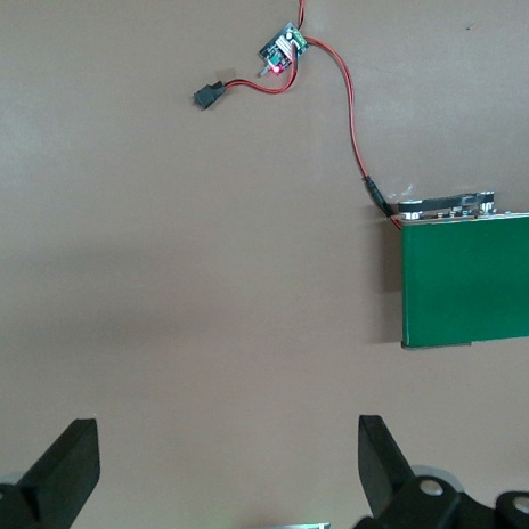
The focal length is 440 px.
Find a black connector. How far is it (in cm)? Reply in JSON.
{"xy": [205, 96], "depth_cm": 52.1}
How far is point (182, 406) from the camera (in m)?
0.62
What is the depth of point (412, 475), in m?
0.12
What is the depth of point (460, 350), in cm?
61.0
